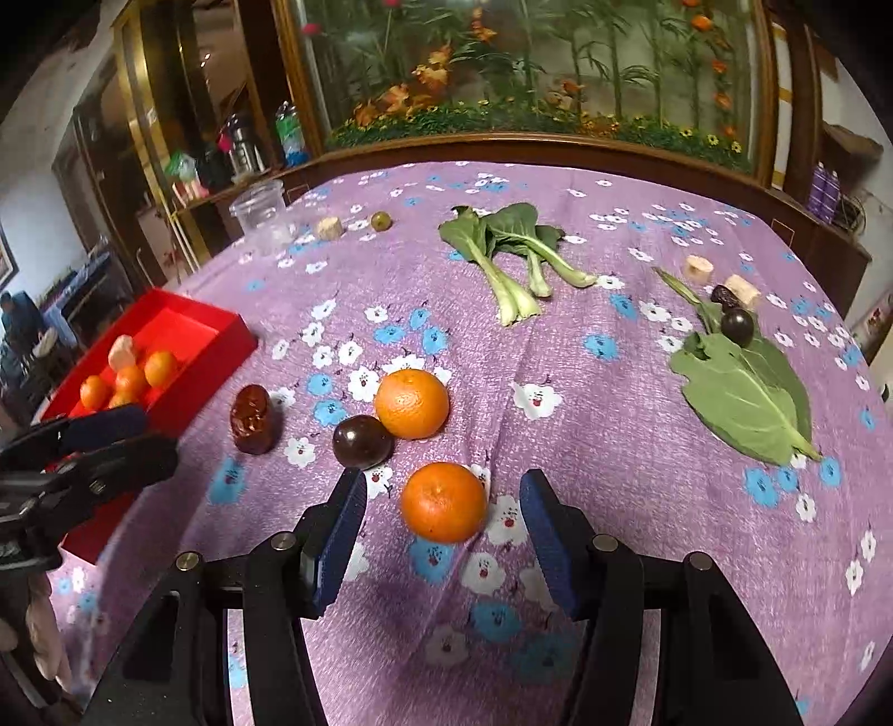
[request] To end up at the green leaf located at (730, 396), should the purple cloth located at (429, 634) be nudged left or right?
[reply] right
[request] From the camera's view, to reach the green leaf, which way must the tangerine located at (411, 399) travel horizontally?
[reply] right
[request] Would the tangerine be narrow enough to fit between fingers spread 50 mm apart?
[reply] yes
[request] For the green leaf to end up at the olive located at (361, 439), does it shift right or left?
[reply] left
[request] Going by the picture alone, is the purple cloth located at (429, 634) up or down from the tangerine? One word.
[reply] down
